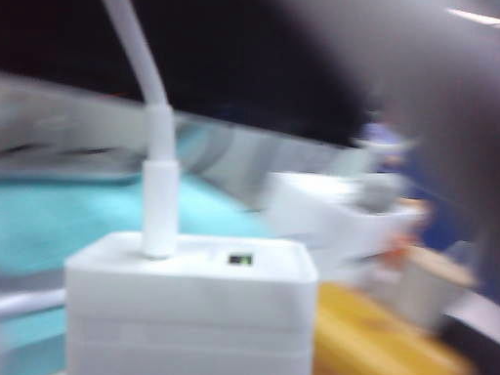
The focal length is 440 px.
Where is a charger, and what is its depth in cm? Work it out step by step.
Location: (188, 345)
Opposite edges: (67, 341), (311, 341)
Size in the image = 311 − 67 = 244 px
Real size ≈ 4.0 cm
Depth = focal length × real size / size in the image = 440 × 4.0 / 244 = 7.2 cm
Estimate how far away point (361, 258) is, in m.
0.548
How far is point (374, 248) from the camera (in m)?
0.565
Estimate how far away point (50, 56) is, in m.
0.190
